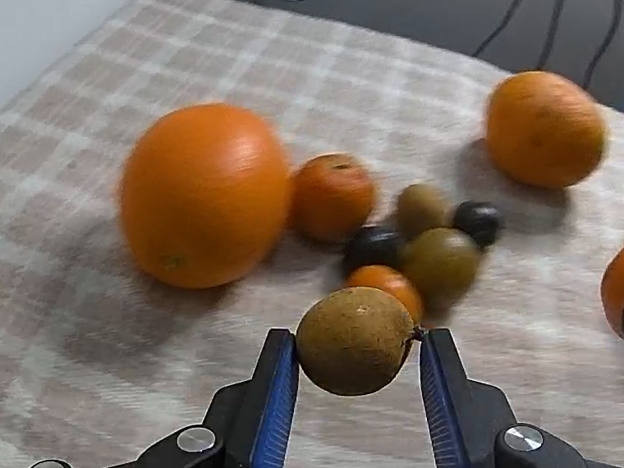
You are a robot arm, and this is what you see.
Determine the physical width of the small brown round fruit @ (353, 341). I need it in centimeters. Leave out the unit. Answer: 2.5
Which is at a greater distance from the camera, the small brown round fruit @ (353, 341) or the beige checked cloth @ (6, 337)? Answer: beige checked cloth
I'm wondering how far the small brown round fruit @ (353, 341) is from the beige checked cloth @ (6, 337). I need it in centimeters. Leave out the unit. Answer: 13.2
